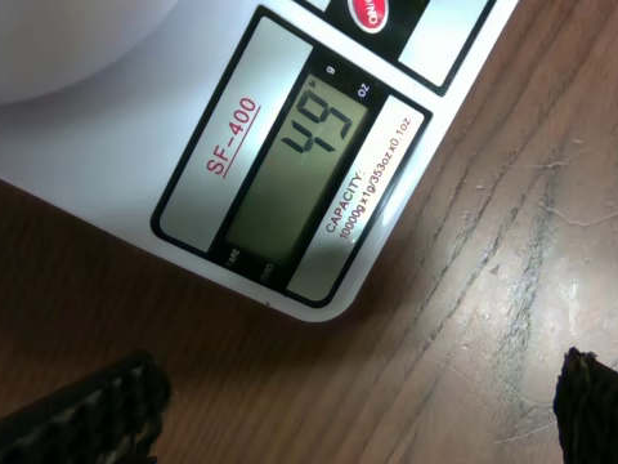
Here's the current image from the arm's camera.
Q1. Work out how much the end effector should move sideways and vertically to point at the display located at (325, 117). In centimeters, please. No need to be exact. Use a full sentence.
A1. You point straight at the display located at (325, 117) after moving 1 centimetre to the left and 5 centimetres up.

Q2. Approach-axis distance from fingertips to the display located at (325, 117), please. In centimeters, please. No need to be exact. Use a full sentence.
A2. The fingertips would draw level with the display located at (325, 117) after a forward move of 5 centimetres.

